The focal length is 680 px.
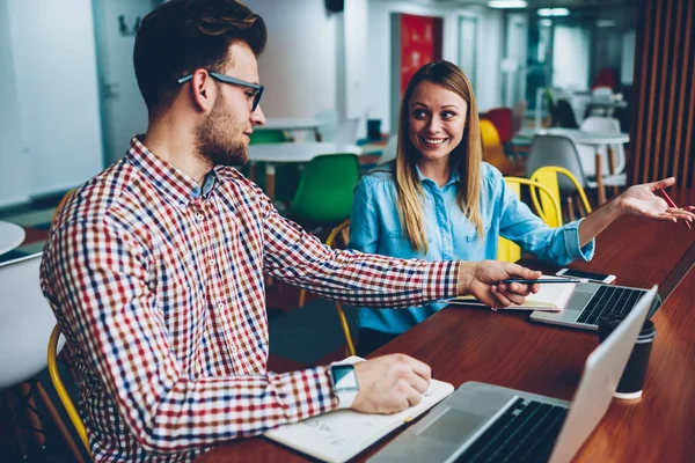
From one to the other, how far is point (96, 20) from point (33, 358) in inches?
240

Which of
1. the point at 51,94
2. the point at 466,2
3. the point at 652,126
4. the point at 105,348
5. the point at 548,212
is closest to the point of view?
the point at 105,348

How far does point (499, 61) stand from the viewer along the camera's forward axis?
58.3ft

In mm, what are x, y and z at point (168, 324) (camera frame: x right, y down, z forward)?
(-297, 155, 1121)

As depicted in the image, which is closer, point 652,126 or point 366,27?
point 652,126

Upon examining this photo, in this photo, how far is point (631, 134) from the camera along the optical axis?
12.1ft

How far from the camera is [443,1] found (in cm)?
1493

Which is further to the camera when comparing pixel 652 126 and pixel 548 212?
pixel 652 126

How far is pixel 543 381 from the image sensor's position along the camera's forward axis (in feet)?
3.65

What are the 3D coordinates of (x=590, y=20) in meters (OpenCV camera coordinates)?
(6.35, -5.53, 17.66)

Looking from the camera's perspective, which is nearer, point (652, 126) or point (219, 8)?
point (219, 8)

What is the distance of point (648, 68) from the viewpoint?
11.5 ft

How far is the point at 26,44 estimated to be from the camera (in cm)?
650

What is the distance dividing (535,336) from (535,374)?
20 cm

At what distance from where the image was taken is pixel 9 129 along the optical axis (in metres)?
6.28

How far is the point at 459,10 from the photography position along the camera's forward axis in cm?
1580

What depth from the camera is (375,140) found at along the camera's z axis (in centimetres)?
1128

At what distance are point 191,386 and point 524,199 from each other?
4046 mm

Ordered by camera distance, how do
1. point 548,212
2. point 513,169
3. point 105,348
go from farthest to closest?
point 513,169, point 548,212, point 105,348

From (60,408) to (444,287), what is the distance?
195 centimetres

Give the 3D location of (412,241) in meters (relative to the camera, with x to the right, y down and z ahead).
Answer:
(0.18, 0.03, 1.88)

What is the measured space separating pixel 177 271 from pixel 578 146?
192 inches

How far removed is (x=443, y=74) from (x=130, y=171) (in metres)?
1.09
